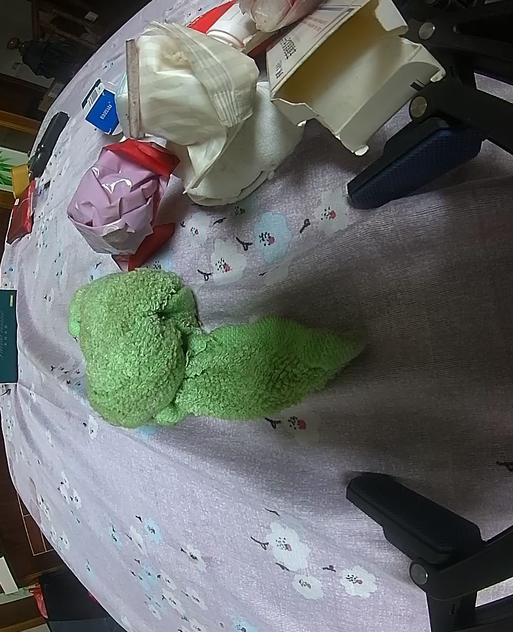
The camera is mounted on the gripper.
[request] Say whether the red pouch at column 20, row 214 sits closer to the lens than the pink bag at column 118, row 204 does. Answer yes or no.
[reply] no
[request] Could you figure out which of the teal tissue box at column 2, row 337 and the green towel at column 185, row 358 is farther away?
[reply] the teal tissue box
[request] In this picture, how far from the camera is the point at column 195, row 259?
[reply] 164 millimetres
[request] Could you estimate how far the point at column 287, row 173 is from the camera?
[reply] 135 millimetres
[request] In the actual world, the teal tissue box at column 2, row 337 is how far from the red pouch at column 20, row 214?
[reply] 211 millimetres
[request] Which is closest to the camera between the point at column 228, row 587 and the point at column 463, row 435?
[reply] the point at column 463, row 435
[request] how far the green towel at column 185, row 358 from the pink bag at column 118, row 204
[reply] 73 millimetres
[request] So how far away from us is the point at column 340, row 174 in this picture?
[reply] 120 millimetres
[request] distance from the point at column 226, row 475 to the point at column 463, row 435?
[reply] 105 millimetres
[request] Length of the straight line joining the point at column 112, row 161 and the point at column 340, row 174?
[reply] 100 millimetres
